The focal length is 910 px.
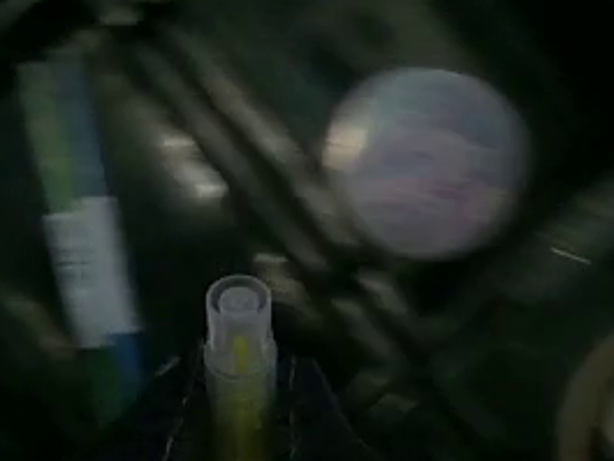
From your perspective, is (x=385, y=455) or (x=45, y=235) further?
(x=45, y=235)

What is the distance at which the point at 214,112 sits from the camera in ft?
0.83

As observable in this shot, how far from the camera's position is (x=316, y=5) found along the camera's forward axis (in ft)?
1.09

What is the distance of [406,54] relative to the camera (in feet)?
1.10

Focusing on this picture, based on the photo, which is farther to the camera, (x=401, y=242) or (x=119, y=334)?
(x=119, y=334)

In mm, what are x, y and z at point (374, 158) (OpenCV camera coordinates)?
(21, -22, 290)

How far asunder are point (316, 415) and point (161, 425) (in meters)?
0.02

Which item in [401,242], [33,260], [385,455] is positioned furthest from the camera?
[33,260]

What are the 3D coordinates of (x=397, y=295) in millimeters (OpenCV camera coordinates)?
(25, 18, 257)

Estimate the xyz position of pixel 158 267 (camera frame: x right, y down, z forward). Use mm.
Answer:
(-53, 13, 325)

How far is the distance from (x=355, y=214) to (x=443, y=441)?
7.5 centimetres

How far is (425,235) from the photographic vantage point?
0.938ft

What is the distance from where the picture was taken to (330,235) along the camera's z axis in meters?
0.26

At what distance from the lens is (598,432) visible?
30.7 cm

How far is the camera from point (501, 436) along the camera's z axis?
0.850ft

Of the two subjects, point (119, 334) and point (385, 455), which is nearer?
point (385, 455)

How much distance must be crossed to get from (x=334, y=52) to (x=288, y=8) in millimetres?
23

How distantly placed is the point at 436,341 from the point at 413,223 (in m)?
0.04

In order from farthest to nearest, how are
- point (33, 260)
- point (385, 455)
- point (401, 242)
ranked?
point (33, 260) > point (401, 242) > point (385, 455)

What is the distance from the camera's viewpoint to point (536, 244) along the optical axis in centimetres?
26.2

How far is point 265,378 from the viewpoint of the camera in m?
0.12

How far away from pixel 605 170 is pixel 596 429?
0.304ft

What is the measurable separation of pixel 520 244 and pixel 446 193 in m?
0.03
